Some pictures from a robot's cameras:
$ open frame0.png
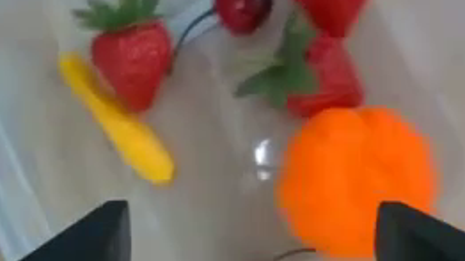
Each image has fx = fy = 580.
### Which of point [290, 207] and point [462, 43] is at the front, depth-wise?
Point [290, 207]

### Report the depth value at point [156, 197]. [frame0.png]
23.4 centimetres

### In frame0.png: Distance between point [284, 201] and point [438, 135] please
6.9 centimetres

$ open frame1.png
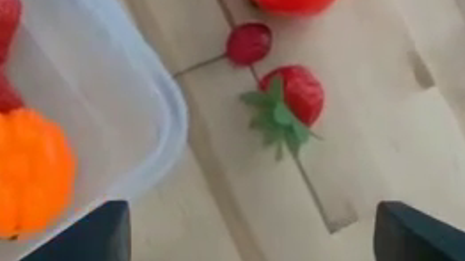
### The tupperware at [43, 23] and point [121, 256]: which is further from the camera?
The tupperware at [43, 23]

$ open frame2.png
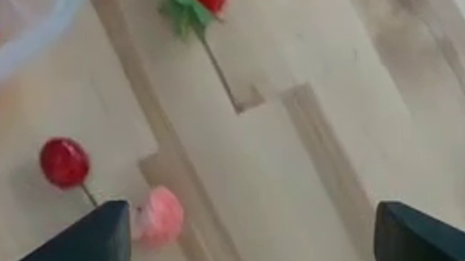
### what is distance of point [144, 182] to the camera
28.8 centimetres

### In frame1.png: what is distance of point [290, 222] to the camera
27.7 centimetres

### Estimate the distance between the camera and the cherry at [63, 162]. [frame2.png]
26.4 centimetres

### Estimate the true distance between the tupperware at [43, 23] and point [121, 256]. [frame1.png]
21.1 centimetres

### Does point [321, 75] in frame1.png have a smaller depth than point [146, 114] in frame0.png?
No

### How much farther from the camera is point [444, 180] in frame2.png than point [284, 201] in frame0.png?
12.5 centimetres

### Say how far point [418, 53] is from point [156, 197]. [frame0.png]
11.7 centimetres

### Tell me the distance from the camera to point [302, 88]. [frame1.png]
26.3 centimetres

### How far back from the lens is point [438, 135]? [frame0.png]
21.9 centimetres

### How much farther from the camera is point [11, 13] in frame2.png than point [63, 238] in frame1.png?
20.4 centimetres

